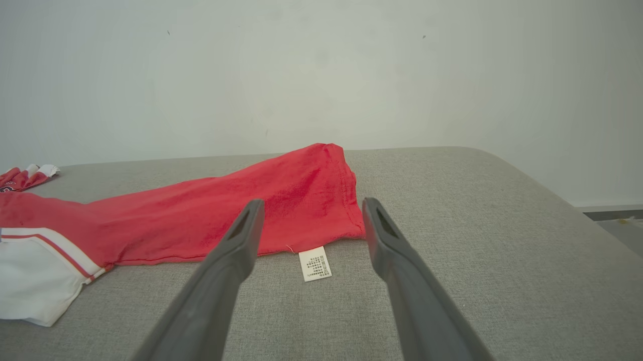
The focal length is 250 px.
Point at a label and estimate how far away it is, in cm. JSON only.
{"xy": [314, 263], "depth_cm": 24.0}
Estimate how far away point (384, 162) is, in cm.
42.7
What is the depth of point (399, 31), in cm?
53.5
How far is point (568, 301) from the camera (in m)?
0.197
